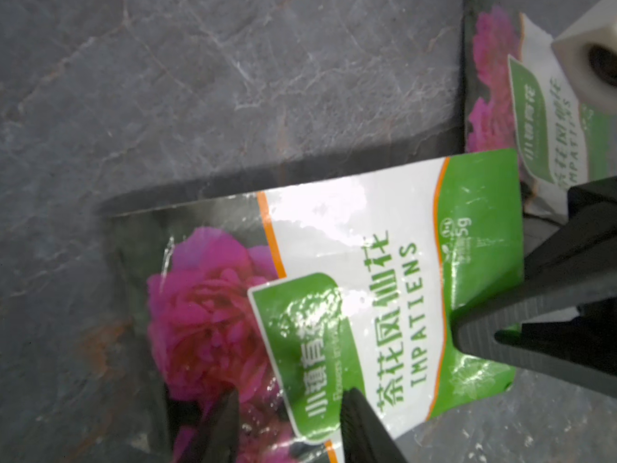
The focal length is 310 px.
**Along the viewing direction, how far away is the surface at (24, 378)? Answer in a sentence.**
The surface at (24, 378) lies at roughly 3.0 inches from the camera.

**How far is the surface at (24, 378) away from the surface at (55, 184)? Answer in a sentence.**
The vector from the surface at (24, 378) to the surface at (55, 184) has a length of 1.9 inches.

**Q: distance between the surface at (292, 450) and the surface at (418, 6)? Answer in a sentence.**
Measured in 3D, the distance from the surface at (292, 450) to the surface at (418, 6) is 7.0 inches.

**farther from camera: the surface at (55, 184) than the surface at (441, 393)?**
No

